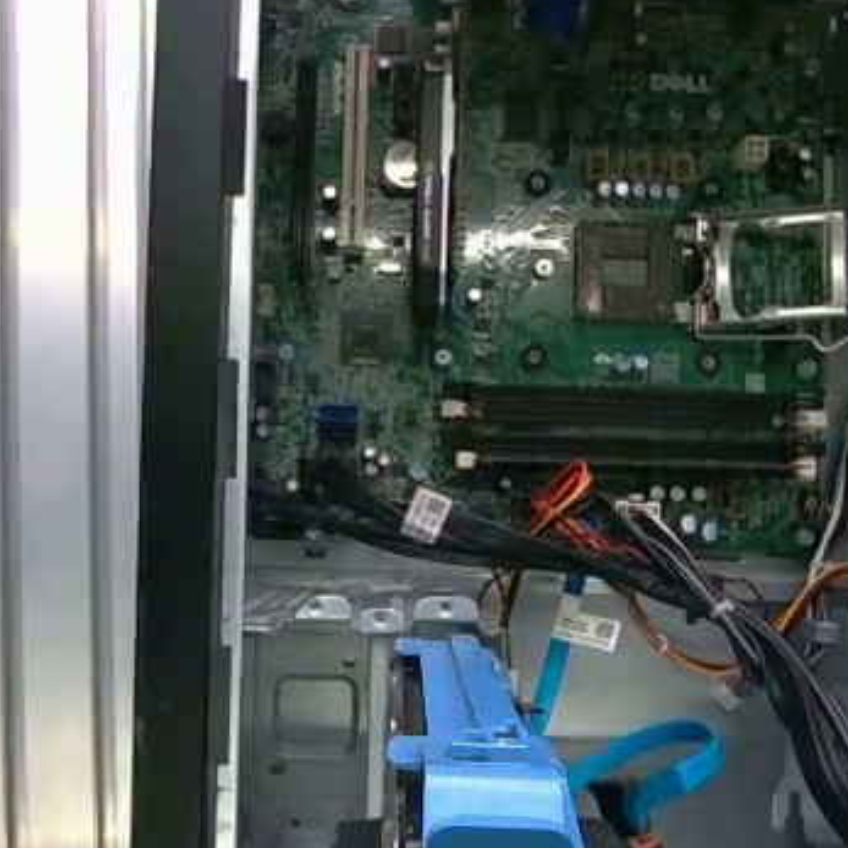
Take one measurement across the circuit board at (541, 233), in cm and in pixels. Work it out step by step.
Actual size ≈ 19.8 cm
Opposite edges: (524, 494), (554, 38)
Size in pixels = √((554 − 524)² + (494 − 38)²) = 457 px
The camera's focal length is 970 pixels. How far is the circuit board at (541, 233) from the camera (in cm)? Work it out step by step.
Distance from the camera = focal length × actual size / size in pixels = 970 × 19.8 / 457 = 42.0 cm
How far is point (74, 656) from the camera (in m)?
0.424
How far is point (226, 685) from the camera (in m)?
0.258
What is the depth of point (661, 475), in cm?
40.7
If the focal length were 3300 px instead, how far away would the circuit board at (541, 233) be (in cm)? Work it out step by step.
Distance from the camera = focal length × actual size / size in pixels = 3300 × 19.8 / 457 = 143.0 cm
